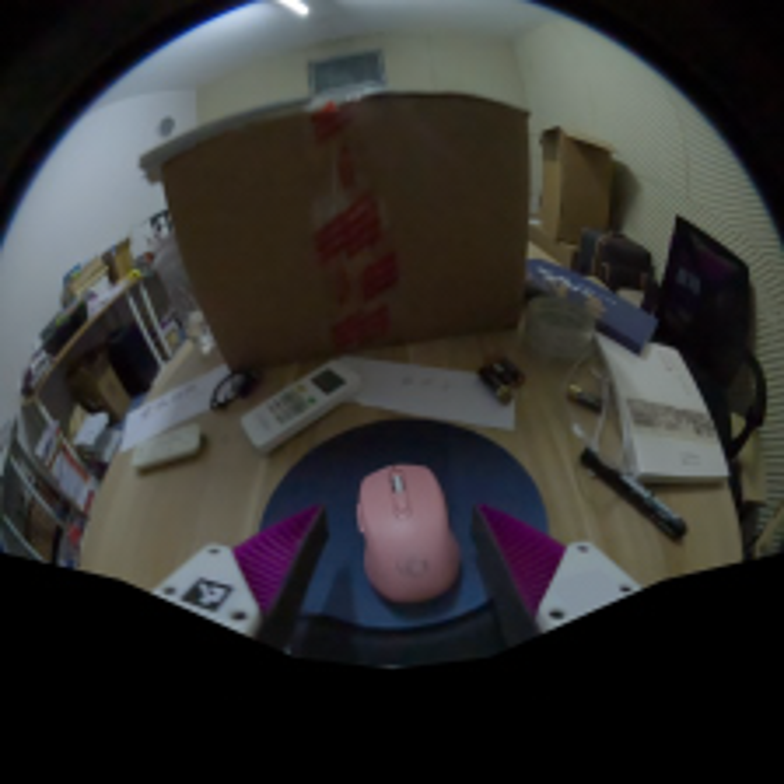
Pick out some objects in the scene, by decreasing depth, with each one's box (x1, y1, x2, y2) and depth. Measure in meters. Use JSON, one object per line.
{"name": "large cardboard box", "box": [528, 217, 578, 270], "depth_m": 1.602}
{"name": "large cardboard box", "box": [539, 126, 612, 245], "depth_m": 1.215}
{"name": "black bag", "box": [578, 228, 654, 290], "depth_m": 1.204}
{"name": "blue box", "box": [525, 259, 658, 354], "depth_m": 0.368}
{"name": "white paper sheet", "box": [119, 364, 228, 452], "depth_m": 0.362}
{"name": "white remote control", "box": [242, 360, 360, 455], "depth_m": 0.331}
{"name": "clear plastic container", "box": [525, 294, 595, 360], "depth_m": 0.325}
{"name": "white paper sheet", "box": [343, 357, 514, 430], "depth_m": 0.323}
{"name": "white remote control", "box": [133, 424, 203, 469], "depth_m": 0.286}
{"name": "large cardboard box", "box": [140, 94, 528, 368], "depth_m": 0.282}
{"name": "round blue mouse pad", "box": [262, 420, 546, 630], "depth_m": 0.249}
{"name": "pink computer mouse", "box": [357, 466, 458, 602], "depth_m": 0.170}

